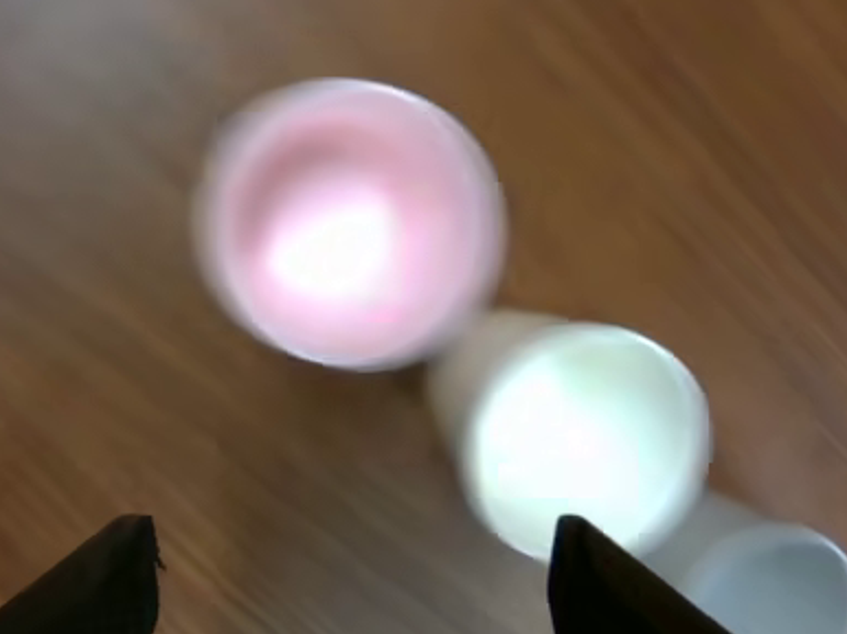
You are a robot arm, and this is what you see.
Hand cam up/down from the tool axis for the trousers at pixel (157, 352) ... Not in the image
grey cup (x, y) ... (775, 582)
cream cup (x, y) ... (589, 435)
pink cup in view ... Yes
